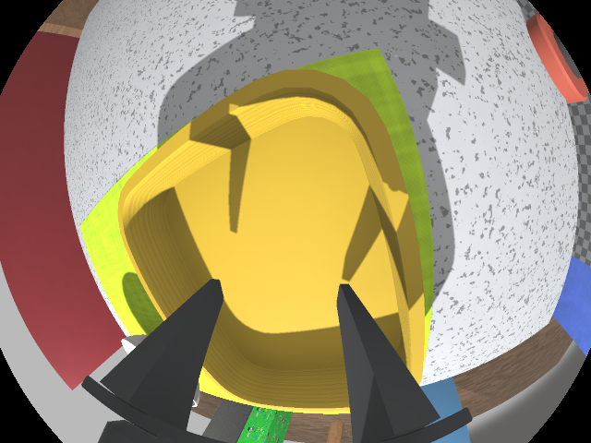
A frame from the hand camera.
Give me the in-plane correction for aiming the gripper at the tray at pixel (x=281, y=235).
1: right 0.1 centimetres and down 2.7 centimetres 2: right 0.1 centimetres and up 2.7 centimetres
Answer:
2: right 0.1 centimetres and up 2.7 centimetres
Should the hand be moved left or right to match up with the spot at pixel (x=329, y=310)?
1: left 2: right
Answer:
2: right
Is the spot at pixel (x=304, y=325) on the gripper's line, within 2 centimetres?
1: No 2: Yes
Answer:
1: No
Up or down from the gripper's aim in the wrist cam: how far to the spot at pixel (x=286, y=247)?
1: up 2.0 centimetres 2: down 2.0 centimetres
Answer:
1: up 2.0 centimetres
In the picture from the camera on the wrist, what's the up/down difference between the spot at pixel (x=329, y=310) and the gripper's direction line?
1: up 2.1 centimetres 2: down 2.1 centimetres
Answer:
2: down 2.1 centimetres
